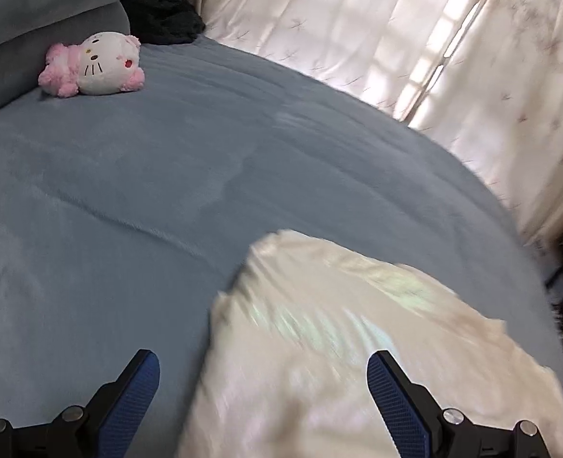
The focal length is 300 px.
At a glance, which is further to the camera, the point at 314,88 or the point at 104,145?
the point at 314,88

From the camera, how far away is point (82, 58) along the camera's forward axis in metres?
0.408

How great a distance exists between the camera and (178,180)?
1.163 ft

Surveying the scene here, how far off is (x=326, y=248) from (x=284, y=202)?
133mm

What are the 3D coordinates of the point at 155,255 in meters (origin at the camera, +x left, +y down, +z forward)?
(0.119, 0.023, 0.263)

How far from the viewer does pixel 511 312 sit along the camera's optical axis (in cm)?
47.5

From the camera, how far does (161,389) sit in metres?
0.180

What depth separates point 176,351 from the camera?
20.6cm

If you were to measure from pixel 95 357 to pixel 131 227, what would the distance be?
0.464ft

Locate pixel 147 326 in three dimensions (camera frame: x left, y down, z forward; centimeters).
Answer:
(10.8, 7.6, 21.1)

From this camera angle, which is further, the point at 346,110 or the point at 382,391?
the point at 346,110

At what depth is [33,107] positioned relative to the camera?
37.3 cm

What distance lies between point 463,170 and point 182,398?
1206mm

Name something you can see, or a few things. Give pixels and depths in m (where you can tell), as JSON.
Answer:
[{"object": "cream garment", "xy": [358, 383]}, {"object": "bed", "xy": [79, 219], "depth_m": 0.255}, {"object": "pink-and-white plush toy", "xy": [93, 65], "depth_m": 0.416}]

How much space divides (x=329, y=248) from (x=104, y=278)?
214 millimetres

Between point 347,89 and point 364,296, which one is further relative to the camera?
point 347,89

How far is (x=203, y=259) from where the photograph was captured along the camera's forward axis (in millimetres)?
282

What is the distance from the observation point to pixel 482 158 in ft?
3.645
